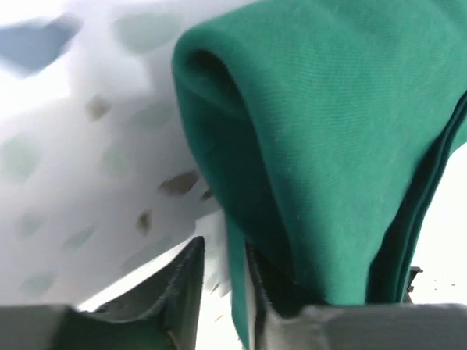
the fabric at (327, 108) left-right relation to gripper - right
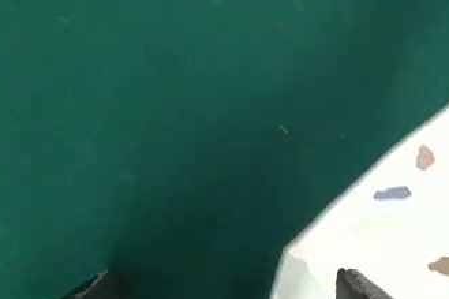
the dark green cloth drape left-right relation to gripper - left
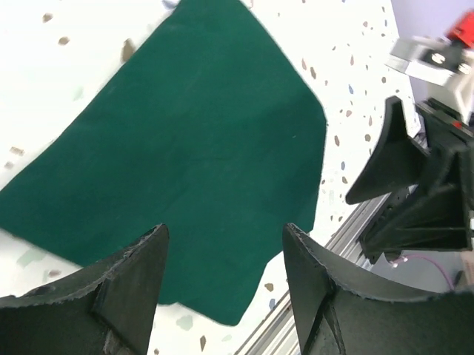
the metal rail left-right relation to gripper - right
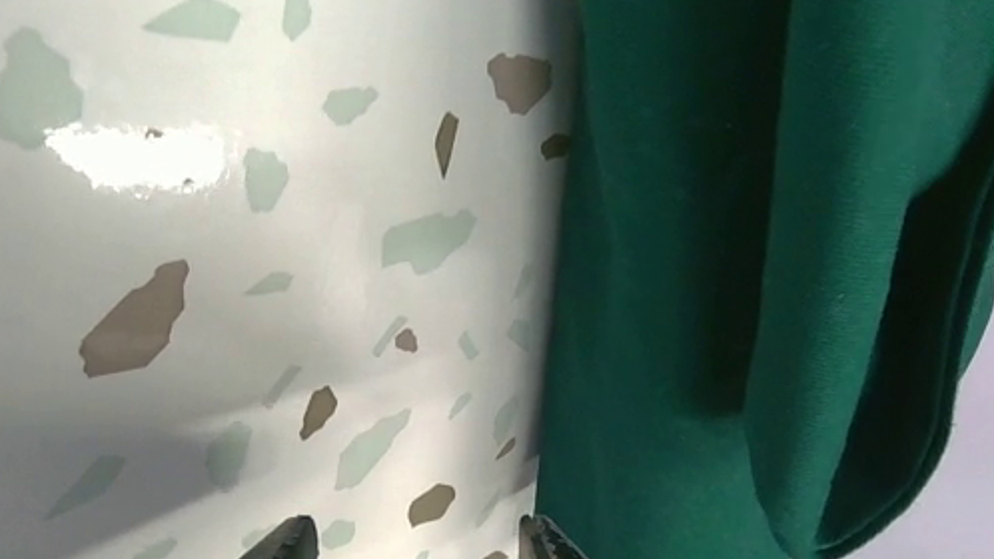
the fabric at (833, 100) left-right relation to gripper - right
